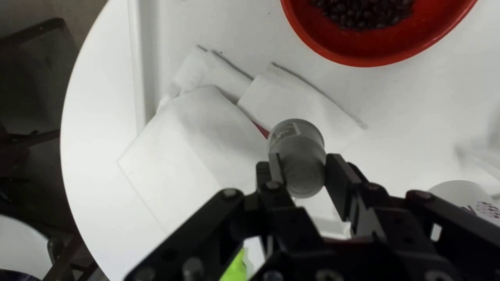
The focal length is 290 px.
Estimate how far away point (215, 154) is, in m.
0.301
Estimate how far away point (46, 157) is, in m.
1.449
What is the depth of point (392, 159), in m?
0.359
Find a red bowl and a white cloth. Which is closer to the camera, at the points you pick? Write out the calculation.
Red bowl: pixel (374, 48), depth ≈ 26.9 cm
White cloth: pixel (280, 98), depth ≈ 32.7 cm
Comparison: 26.9 < 32.7
Closer to the camera: red bowl
